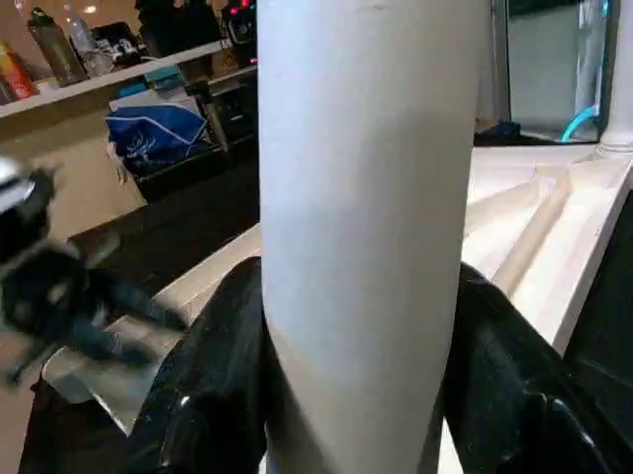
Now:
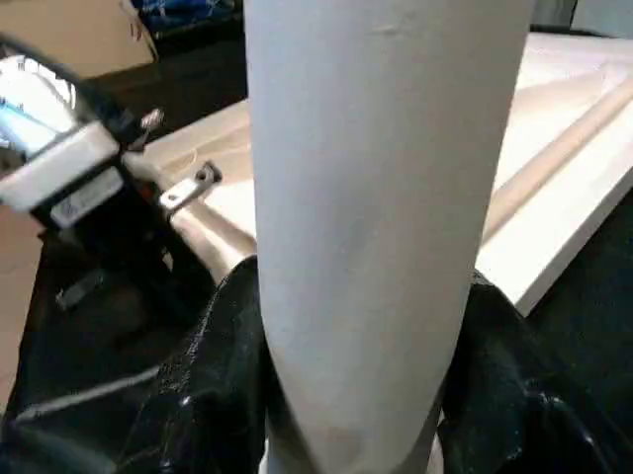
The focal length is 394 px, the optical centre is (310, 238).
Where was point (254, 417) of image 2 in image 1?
on the gripper
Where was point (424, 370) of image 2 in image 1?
on the gripper
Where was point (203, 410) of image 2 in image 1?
on the gripper
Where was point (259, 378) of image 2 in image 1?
on the gripper
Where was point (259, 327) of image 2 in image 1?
on the gripper
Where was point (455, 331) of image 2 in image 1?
on the gripper
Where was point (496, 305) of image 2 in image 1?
on the gripper
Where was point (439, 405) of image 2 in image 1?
on the gripper
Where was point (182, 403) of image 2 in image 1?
on the gripper
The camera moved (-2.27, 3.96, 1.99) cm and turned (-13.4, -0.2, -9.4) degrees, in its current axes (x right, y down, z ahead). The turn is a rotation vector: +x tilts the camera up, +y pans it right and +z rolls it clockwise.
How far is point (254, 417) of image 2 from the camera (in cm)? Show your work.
In image 1: it moves with the camera, so can't triangulate
Depth by eye ≈ 6.0 cm
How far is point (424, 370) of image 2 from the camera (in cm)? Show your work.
In image 1: it moves with the camera, so can't triangulate
Depth by eye ≈ 6.6 cm
